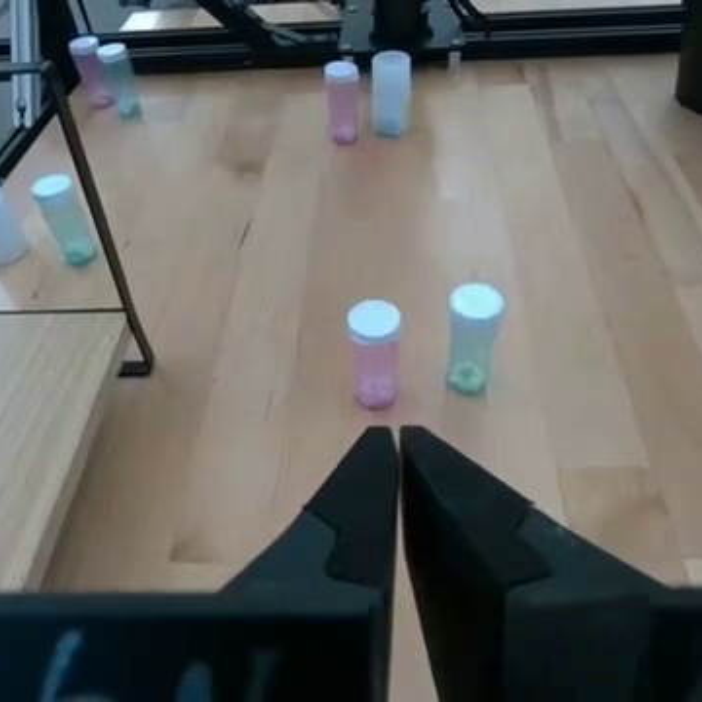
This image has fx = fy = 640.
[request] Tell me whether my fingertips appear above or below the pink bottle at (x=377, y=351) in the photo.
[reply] below
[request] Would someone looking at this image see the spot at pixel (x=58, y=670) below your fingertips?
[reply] yes
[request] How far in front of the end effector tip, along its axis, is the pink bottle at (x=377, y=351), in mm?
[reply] 202 millimeters
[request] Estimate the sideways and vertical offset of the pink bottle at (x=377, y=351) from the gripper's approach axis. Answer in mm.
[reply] right by 9 millimeters, then down by 56 millimeters
